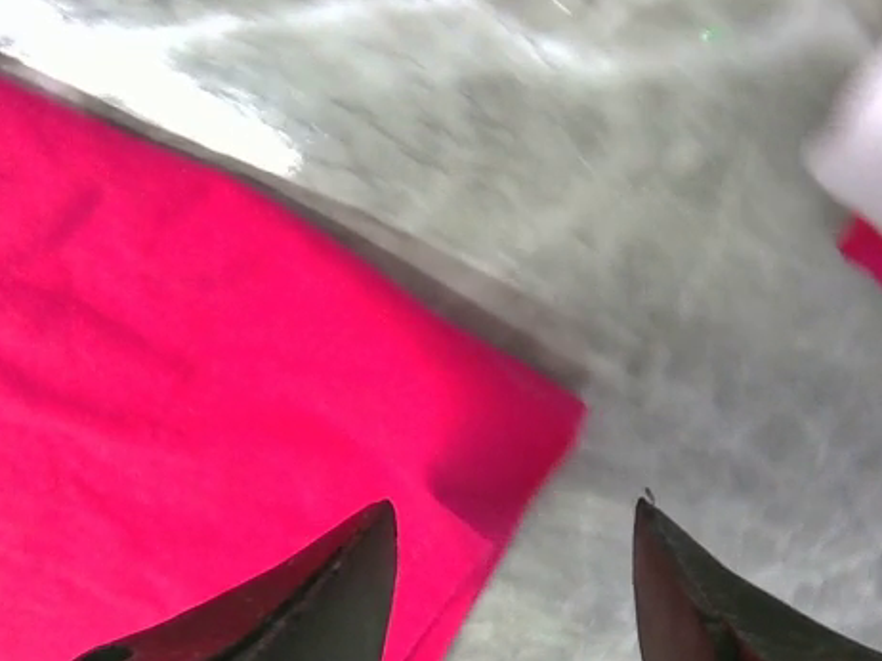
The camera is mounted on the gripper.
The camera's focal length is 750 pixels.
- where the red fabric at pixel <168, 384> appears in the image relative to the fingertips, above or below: above
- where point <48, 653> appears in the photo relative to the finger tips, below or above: below
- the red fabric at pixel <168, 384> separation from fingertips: 8.8cm
